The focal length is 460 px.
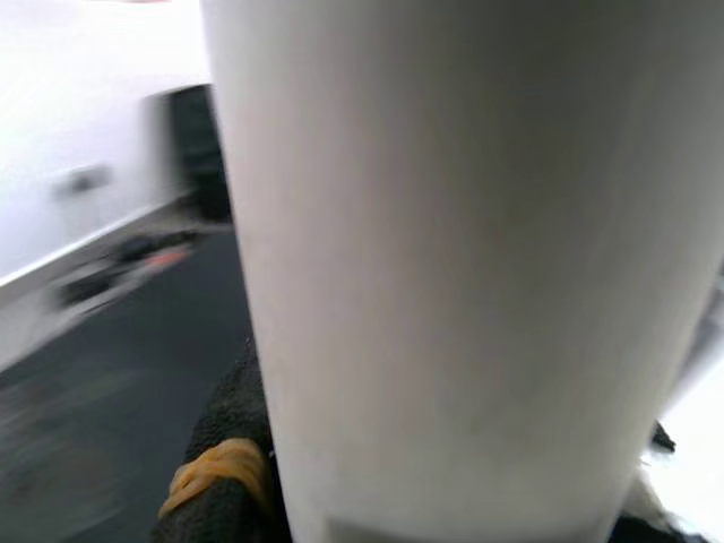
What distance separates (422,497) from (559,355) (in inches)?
1.05

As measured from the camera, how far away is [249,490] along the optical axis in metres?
0.063

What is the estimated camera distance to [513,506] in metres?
0.061

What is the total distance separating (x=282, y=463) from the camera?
0.065 meters

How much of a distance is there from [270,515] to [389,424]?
0.024 metres

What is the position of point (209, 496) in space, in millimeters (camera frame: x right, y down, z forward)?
(-21, 31, 61)

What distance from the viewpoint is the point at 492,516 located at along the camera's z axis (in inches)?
2.42

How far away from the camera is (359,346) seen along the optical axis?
5.2 centimetres

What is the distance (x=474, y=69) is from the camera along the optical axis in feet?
0.129

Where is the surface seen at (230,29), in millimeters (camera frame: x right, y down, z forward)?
(-13, -23, 46)

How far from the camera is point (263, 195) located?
0.050m

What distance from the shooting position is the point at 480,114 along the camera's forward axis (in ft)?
0.133

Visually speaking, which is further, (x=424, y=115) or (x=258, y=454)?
(x=258, y=454)

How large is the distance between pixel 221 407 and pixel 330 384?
0.023 meters

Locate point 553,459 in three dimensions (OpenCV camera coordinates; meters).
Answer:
(0.023, 0.024, 0.057)

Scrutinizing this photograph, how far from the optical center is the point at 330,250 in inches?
1.92

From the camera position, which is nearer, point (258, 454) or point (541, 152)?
point (541, 152)

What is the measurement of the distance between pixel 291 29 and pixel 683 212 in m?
0.041
